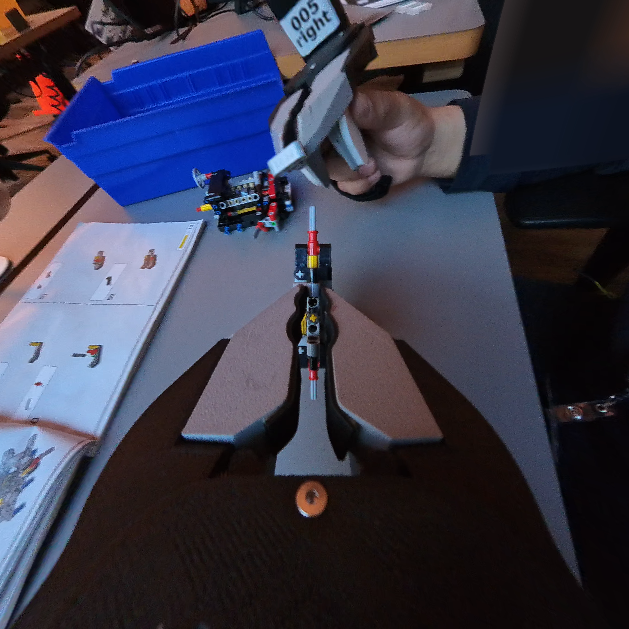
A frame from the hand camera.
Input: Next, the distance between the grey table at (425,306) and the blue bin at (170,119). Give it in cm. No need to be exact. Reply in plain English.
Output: Measured in 3D, the distance from the grey table at (425,306) to the blue bin at (170,119) is 36 cm.
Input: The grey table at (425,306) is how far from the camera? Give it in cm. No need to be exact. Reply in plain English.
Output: In this image, the depth of the grey table at (425,306) is roughly 24 cm.
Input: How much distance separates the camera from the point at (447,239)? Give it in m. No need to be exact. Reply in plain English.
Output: The point at (447,239) sits 0.27 m from the camera.
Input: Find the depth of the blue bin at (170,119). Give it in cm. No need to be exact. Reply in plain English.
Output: Relative to the camera, the blue bin at (170,119) sits at a depth of 31 cm.
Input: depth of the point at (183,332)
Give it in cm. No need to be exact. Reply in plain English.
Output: From the viewpoint of this photo, the point at (183,332) is 26 cm away.
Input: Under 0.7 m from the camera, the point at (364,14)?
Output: Yep.
